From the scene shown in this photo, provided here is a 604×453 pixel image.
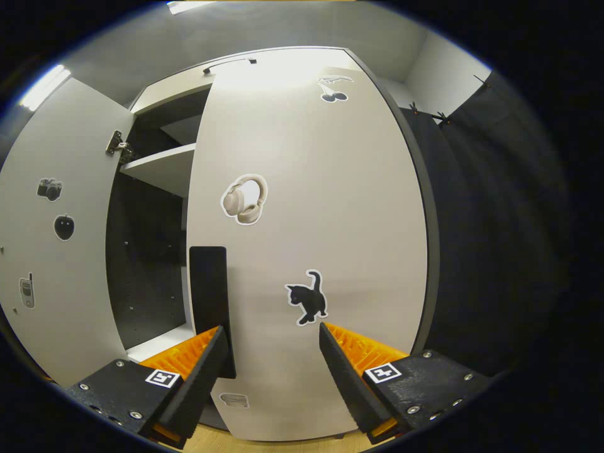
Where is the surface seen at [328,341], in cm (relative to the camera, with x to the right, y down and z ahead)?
(2.3, 9.3, 12.1)

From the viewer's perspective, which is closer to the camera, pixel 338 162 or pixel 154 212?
pixel 338 162

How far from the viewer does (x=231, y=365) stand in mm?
136

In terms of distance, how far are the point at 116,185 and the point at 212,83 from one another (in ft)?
0.94

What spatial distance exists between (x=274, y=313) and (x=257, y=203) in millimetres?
126

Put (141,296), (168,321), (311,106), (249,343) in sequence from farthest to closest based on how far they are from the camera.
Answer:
(168,321)
(141,296)
(311,106)
(249,343)

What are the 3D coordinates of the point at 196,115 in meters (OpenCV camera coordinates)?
(-0.225, -0.294, 0.345)

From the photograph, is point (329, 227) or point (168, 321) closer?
point (329, 227)

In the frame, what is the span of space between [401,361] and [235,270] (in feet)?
0.55

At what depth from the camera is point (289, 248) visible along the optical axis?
0.622ft

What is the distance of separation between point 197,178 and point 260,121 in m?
0.11

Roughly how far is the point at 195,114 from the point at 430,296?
55.5cm

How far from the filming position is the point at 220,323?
0.14 metres

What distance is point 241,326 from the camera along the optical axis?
175 mm

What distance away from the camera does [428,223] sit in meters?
0.19

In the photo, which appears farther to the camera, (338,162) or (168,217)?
(168,217)

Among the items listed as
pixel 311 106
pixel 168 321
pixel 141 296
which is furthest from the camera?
pixel 168 321

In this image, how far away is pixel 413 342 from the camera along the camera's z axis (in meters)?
0.17

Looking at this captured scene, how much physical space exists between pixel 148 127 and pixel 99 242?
0.33m

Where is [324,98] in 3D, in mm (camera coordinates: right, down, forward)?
(41, -197, 222)

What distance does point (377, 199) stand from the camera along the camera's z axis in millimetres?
196

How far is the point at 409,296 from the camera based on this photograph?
178 millimetres

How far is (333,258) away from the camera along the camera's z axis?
0.19 m
